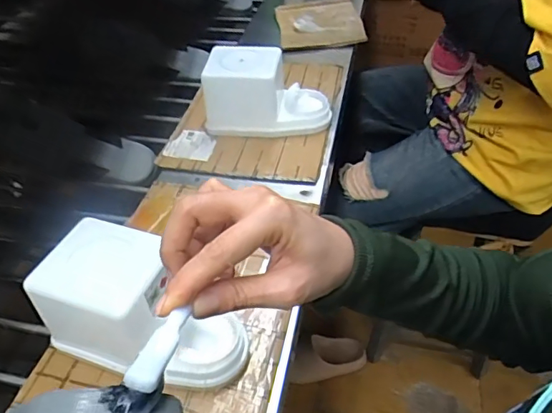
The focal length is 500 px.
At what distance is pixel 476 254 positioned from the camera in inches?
15.89

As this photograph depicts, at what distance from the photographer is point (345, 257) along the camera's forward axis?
0.974 ft

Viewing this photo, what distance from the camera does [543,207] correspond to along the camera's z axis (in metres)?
0.869

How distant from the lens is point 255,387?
1.545ft

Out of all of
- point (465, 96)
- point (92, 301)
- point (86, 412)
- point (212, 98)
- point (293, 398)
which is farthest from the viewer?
point (293, 398)

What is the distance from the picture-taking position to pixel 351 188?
3.012 feet

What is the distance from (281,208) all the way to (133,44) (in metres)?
0.873

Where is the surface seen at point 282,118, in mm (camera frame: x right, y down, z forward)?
(10, -135, 769)

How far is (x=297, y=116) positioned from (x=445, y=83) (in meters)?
0.293

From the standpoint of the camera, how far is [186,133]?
80.1 centimetres

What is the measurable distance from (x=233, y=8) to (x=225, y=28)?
0.244ft

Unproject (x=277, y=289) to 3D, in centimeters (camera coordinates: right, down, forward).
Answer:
(0.1, 4.6, 27.5)

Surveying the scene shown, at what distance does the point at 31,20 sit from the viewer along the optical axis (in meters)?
1.314

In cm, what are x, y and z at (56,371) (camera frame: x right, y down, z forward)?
(-21.6, 16.3, 48.8)

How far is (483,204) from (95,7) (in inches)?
61.58

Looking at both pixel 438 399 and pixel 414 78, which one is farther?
pixel 438 399

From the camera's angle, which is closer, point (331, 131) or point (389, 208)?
point (331, 131)

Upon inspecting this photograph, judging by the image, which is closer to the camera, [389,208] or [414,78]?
[389,208]

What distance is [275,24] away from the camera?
3.662ft

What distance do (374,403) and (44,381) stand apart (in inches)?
38.15

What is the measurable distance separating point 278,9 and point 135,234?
2.823 feet

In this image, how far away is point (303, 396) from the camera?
126.5 centimetres

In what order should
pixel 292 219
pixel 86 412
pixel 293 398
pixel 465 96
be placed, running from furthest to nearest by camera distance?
1. pixel 293 398
2. pixel 465 96
3. pixel 292 219
4. pixel 86 412
